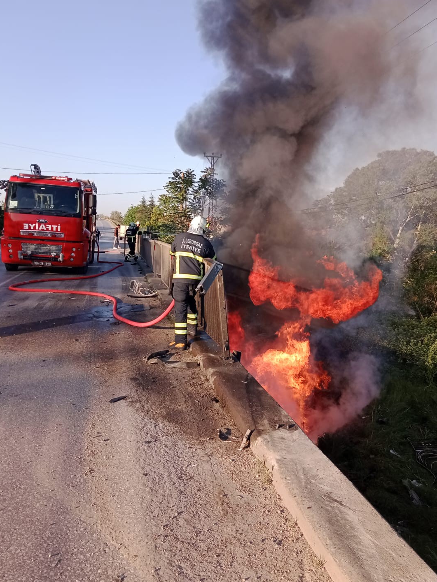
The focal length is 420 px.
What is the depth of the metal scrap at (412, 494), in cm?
488.3
